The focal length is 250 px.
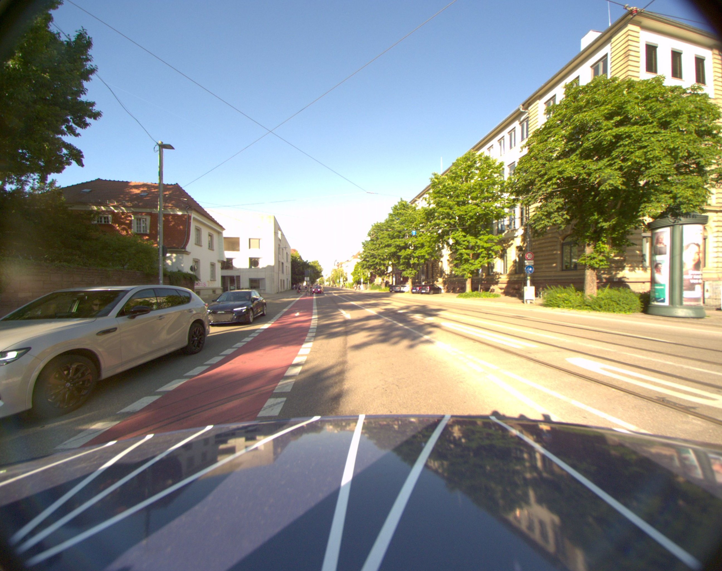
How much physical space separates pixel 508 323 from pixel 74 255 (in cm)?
1915

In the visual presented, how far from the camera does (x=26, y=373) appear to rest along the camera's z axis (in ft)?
9.35

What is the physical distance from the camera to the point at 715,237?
18817mm

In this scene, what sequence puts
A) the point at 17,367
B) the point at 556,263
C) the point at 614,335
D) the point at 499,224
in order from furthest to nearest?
the point at 499,224, the point at 556,263, the point at 614,335, the point at 17,367

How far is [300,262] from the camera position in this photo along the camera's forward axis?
78.4m

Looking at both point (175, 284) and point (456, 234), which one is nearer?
point (175, 284)

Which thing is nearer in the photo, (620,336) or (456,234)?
(620,336)

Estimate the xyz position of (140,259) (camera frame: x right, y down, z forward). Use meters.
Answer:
(-12.65, -1.62, 14.44)

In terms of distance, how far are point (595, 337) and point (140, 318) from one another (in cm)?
1132

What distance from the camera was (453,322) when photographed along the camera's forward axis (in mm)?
10747

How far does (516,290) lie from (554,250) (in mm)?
6138

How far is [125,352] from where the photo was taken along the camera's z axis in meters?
4.17

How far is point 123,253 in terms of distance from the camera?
14.2 meters

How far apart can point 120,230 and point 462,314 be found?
2641 centimetres

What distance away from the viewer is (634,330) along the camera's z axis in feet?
29.3

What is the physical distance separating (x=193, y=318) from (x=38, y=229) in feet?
36.3

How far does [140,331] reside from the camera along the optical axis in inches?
176

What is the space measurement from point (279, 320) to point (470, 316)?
30.8 feet

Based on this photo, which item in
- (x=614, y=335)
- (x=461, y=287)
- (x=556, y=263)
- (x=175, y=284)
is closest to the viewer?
(x=614, y=335)

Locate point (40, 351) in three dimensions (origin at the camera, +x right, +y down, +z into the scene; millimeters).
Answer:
(-3857, 756, 3036)

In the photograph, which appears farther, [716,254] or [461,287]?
[461,287]

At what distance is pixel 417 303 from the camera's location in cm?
2155

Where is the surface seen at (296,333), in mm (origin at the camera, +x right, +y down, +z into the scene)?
(-2379, 1610, 9162)
